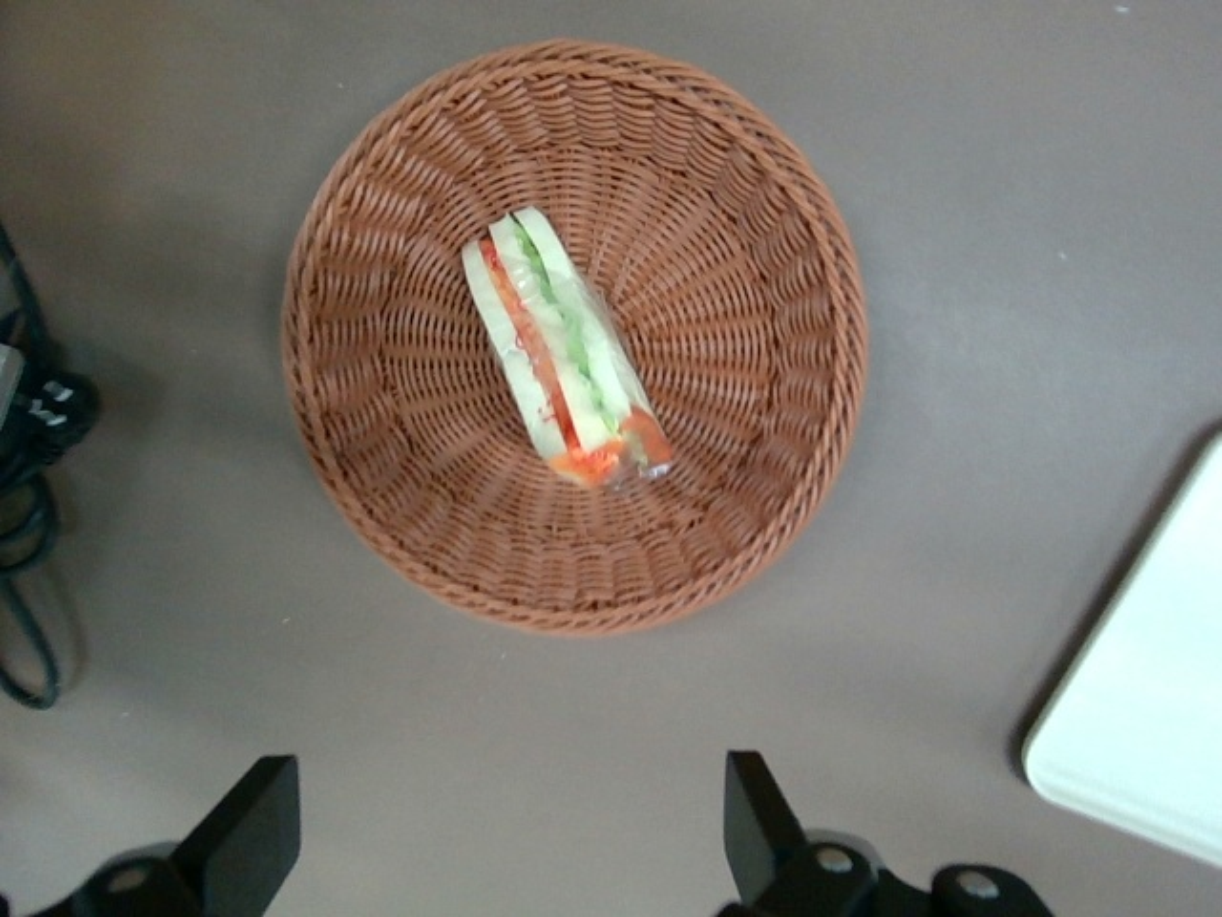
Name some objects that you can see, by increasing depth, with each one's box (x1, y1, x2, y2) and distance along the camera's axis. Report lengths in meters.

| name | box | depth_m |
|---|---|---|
| wrapped sandwich | [462, 208, 672, 487] | 0.306 |
| brown wicker basket | [283, 40, 867, 634] | 0.393 |
| white tray | [1023, 439, 1222, 865] | 0.458 |

